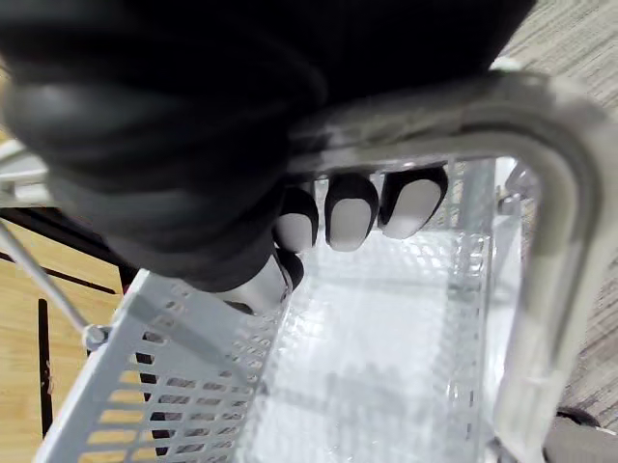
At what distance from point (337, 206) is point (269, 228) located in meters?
0.024

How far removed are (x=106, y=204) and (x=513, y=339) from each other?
0.313 feet

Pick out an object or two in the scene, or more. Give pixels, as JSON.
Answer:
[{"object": "white mesh basket", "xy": [182, 375]}]

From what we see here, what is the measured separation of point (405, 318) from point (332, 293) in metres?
0.091

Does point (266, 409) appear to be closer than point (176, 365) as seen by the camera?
No

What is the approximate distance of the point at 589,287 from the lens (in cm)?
5.6

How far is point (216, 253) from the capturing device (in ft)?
0.223

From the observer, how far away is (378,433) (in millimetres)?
288

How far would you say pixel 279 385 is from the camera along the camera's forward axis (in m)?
0.337

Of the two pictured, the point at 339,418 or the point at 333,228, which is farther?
the point at 339,418

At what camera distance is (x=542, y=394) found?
0.072 metres

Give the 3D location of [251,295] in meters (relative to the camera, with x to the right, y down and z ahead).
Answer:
(-0.016, 0.017, 0.092)

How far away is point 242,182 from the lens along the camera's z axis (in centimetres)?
5.8

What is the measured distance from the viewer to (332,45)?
0.051 meters

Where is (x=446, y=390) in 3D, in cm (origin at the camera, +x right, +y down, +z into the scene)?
(14.1, 14.3, 28.3)

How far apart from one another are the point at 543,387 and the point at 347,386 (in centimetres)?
26.7

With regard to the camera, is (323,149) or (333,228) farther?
(333,228)

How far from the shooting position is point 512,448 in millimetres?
89
